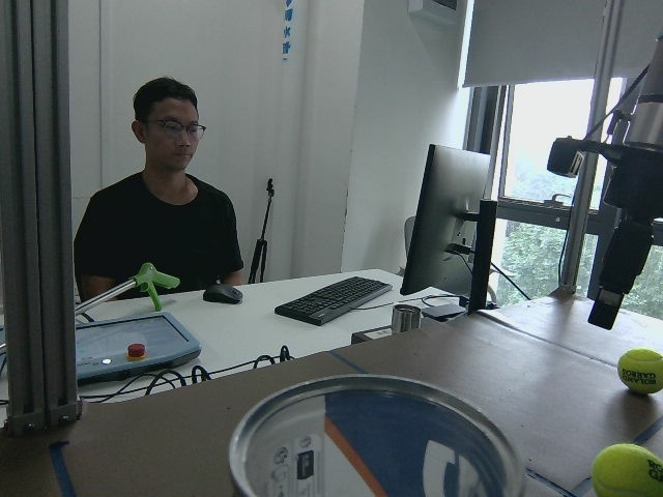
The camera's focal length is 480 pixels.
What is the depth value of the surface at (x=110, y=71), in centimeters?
roughly 209.9 centimeters
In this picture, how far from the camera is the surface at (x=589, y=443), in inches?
roughly 22.7 inches
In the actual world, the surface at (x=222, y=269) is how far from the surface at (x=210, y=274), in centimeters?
roughly 5.0 centimeters
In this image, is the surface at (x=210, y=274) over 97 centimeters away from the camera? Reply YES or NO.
YES
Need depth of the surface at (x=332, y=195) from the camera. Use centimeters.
roughly 231.9 centimeters
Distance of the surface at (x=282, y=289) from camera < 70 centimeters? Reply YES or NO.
NO
